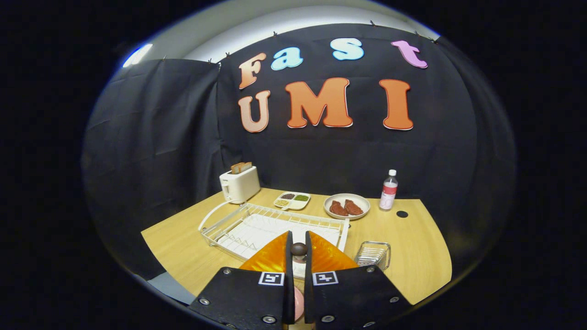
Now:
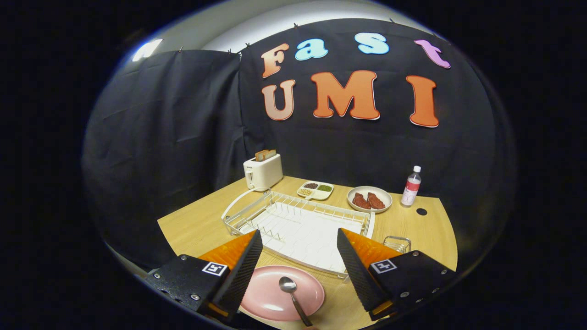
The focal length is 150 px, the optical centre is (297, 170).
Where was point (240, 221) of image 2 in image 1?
[216, 233]
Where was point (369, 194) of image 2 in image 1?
[347, 201]
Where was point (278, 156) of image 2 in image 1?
[254, 168]
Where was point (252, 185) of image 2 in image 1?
[229, 197]
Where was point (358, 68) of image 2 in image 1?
[332, 75]
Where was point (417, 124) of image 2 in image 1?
[390, 128]
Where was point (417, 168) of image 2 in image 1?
[392, 172]
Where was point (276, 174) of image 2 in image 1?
[253, 186]
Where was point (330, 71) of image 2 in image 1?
[304, 80]
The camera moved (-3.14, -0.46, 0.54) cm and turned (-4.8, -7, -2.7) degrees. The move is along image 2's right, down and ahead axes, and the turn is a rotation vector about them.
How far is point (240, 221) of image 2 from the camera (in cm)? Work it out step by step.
Match in image 1: (216, 233)
Lens distortion: too large to triangulate
Estimated depth ≈ 46.2 cm
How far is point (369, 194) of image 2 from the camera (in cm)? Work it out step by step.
Match in image 1: (347, 201)
Lens distortion: too large to triangulate
Estimated depth ≈ 60.5 cm
